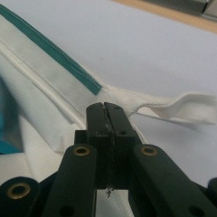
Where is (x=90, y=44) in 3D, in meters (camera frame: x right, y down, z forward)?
(-0.026, -0.090, 0.277)

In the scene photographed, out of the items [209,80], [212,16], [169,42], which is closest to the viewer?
[209,80]

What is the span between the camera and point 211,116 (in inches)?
7.98

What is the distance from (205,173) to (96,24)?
24.9 cm

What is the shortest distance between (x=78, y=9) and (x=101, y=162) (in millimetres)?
323

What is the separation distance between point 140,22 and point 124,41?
0.054 metres

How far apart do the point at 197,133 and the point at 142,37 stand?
157mm

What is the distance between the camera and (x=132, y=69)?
0.247 metres

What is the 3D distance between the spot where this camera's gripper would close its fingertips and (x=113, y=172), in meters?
0.037

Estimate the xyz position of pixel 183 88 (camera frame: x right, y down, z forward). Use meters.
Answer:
(0.082, -0.023, 0.229)

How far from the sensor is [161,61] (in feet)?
0.834

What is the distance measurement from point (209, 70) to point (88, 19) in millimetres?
195

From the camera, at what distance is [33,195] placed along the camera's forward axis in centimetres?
5.2

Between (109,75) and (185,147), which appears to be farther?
(109,75)

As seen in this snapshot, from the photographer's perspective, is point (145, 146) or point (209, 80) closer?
point (145, 146)

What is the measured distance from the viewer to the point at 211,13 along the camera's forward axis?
1496mm

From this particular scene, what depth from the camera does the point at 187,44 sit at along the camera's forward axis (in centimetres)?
27.3

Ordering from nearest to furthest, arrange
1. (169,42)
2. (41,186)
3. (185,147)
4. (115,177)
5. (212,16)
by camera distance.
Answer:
(41,186) < (115,177) < (185,147) < (169,42) < (212,16)

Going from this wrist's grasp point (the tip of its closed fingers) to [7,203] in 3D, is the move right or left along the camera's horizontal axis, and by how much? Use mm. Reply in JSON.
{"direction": "left", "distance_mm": 22}

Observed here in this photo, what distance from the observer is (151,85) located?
0.231 meters

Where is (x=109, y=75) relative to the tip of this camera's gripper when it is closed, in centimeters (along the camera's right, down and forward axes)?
(0.5, -4.6, 12.8)

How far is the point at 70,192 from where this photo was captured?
53mm

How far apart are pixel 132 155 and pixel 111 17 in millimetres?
294

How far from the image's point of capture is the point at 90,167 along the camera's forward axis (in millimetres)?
63

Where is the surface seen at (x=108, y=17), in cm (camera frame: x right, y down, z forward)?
(0.0, -14.7, 31.8)

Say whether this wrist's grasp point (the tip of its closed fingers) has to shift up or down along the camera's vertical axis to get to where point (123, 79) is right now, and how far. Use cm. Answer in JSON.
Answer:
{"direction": "up", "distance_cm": 4.1}

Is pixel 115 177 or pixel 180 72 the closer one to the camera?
pixel 115 177
